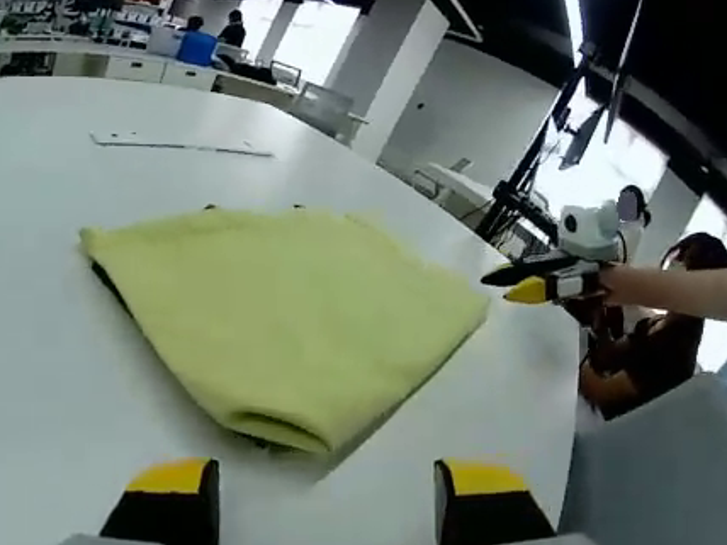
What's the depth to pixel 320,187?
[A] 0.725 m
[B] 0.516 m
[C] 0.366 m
B
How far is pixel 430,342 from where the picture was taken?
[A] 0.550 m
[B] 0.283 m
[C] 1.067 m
B
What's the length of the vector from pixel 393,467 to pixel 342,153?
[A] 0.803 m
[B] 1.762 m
A
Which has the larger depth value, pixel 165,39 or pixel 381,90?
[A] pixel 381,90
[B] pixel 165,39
A
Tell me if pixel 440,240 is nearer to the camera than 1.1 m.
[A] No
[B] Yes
B
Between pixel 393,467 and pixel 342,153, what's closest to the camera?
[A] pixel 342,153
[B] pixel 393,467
B
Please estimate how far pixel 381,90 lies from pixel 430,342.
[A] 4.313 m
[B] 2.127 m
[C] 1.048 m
A
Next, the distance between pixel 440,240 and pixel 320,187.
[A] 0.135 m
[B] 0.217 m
B
